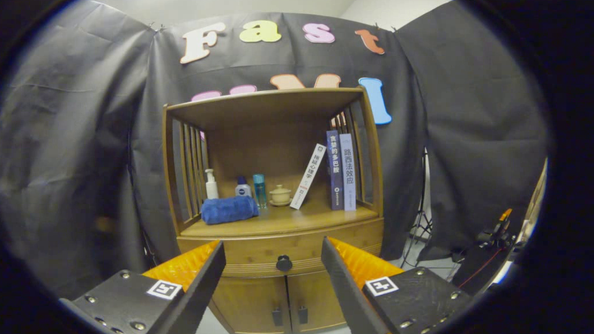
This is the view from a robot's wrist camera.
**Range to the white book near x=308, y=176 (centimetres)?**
Its depth is about 63.9 cm.

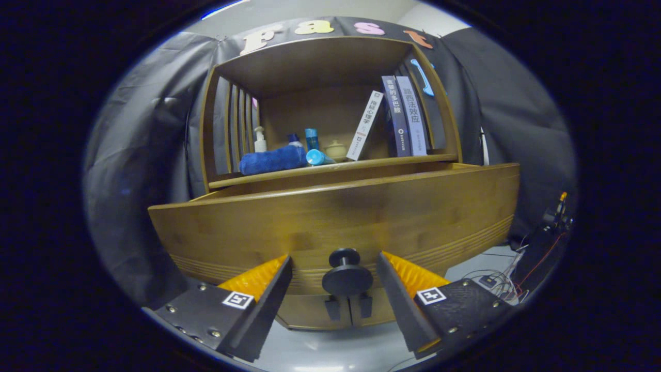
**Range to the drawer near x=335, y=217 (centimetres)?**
Its depth is about 13.8 cm.

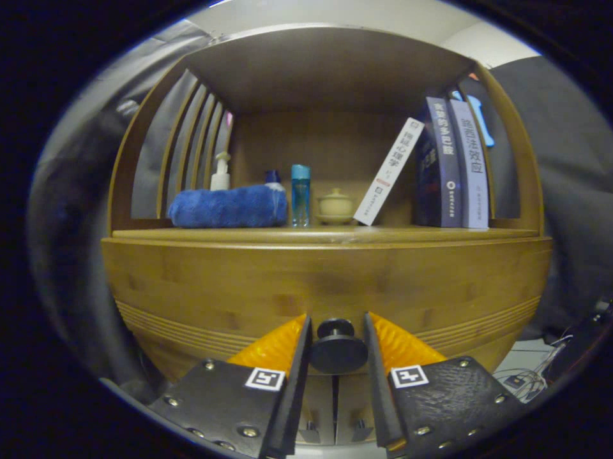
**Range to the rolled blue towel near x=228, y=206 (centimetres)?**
Its depth is about 27.5 cm.

